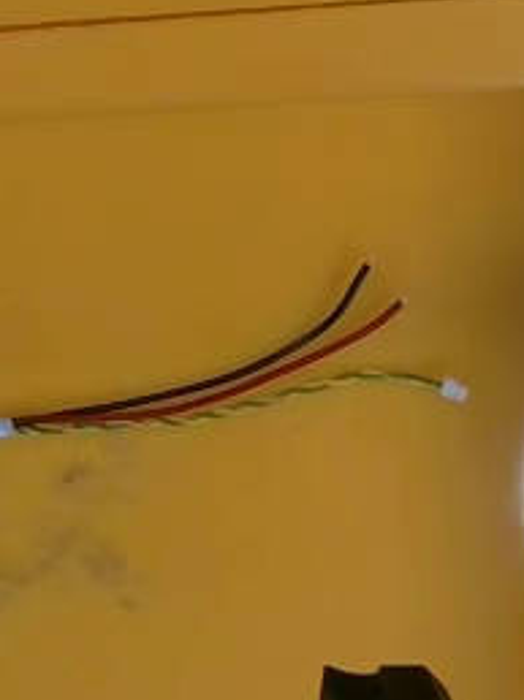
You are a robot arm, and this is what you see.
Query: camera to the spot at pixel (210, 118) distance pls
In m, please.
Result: Around 0.233 meters.
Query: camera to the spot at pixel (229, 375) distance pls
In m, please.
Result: Around 0.266 meters.
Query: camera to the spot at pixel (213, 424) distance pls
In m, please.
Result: Around 0.272 meters.
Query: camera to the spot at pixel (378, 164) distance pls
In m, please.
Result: Around 0.243 meters.
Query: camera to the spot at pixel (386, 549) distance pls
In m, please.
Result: Around 0.296 meters.
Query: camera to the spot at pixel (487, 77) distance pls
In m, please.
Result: Around 0.169 meters.
